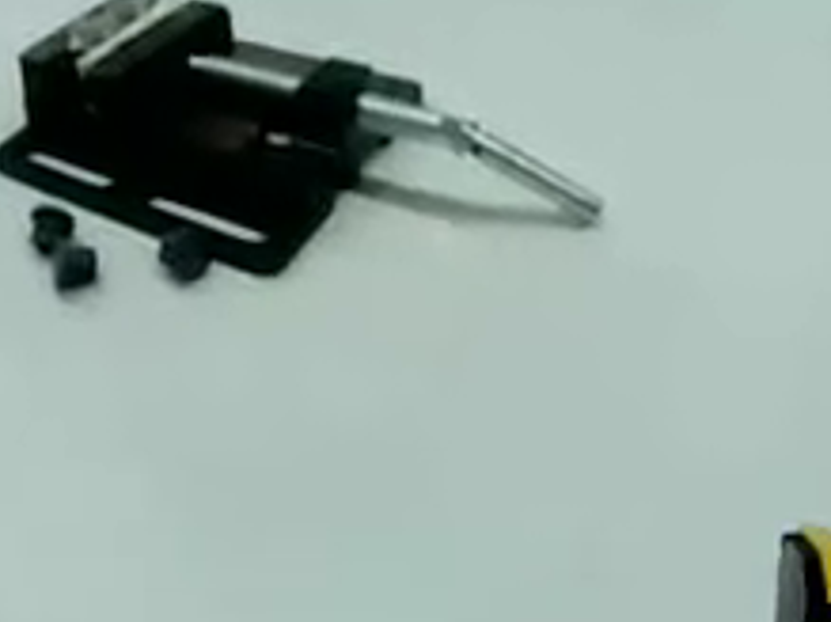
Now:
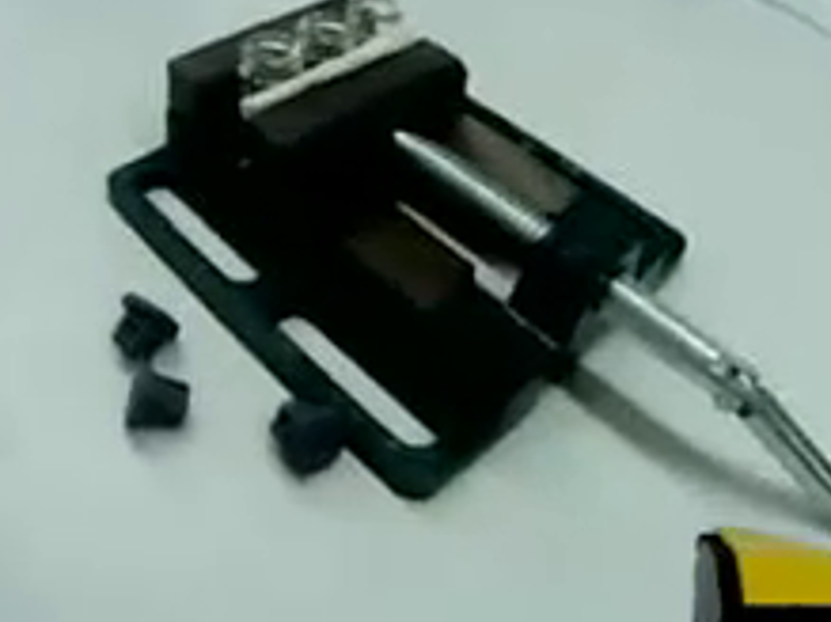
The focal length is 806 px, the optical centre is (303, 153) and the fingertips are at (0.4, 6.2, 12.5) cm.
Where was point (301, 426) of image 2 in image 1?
[179, 252]
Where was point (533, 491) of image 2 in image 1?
[348, 253]
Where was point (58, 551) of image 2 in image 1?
[29, 375]
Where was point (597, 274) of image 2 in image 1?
[347, 95]
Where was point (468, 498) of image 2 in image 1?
[304, 267]
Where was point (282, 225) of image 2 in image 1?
[124, 141]
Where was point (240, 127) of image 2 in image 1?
[80, 82]
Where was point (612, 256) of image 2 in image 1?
[355, 82]
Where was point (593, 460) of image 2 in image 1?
[387, 226]
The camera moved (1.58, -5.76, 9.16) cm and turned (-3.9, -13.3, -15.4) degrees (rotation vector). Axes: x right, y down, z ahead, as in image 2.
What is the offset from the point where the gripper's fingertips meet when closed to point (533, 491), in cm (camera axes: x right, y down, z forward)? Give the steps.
In image 1: (348, 253)
Lens distortion: too large to triangulate
Depth by eye ≈ 18.5 cm
Right of the camera ≈ 5.8 cm
Down from the camera ≈ 8.5 cm
Offset = (right, down, depth) - fingertips = (5.8, 8.5, 18.5) - (0.4, 6.2, 12.5) = (5.4, 2.3, 6.0) cm
Between the fingers? no
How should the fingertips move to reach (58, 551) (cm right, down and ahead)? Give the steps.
In image 1: (29, 375)
Lens distortion: too large to triangulate
Depth by eye ≈ 16.8 cm
Right of the camera ≈ -5.8 cm
Down from the camera ≈ 9.5 cm
Offset = (right, down, depth) - fingertips = (-5.8, 9.5, 16.8) - (0.4, 6.2, 12.5) = (-6.2, 3.3, 4.3) cm
Between the fingers? no
